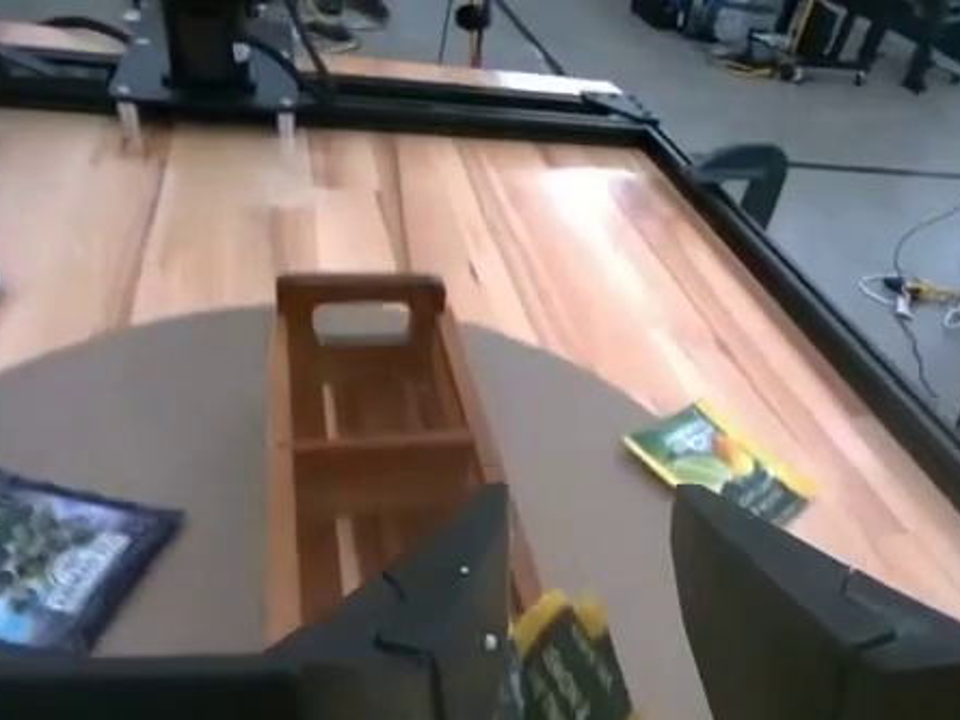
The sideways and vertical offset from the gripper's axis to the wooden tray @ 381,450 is 7 cm left and 5 cm down.
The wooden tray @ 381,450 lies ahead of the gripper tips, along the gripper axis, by 13 cm.
